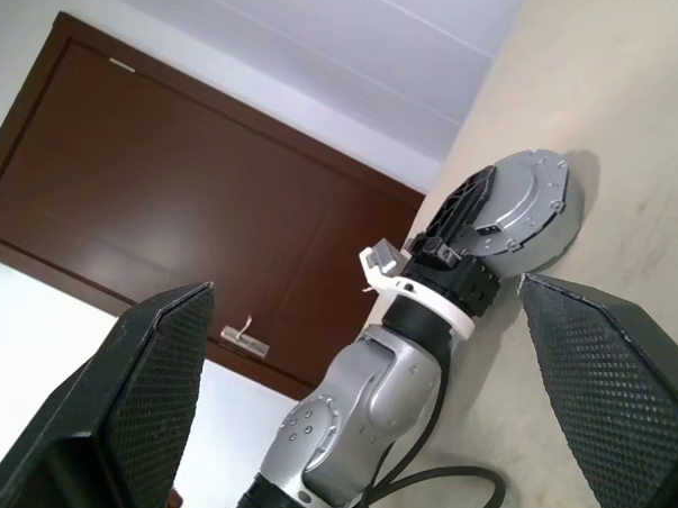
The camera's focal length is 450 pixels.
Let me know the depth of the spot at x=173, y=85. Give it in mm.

1243 mm

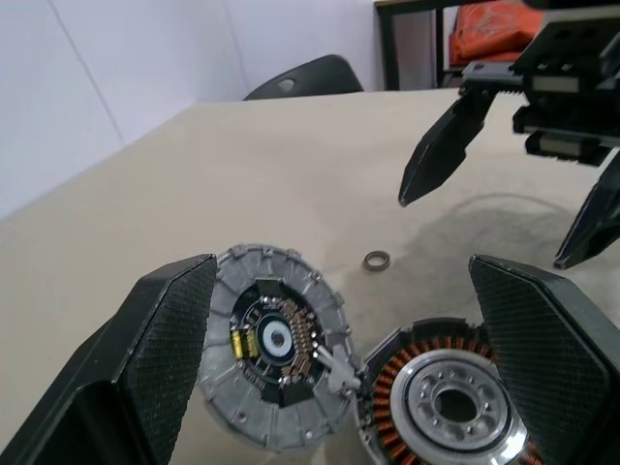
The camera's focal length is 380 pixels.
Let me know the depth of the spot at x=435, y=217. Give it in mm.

313 mm

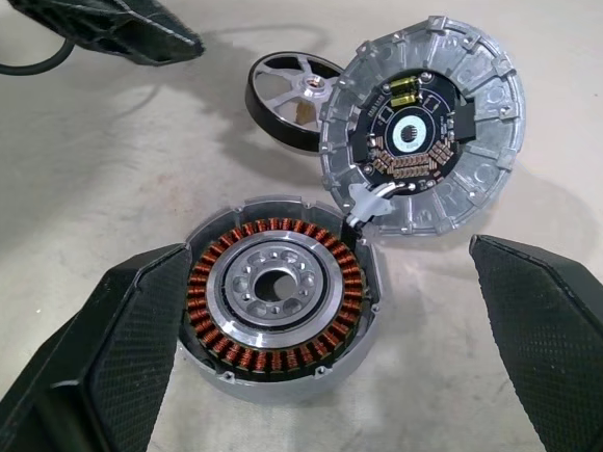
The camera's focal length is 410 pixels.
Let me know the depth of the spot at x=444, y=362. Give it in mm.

178 mm

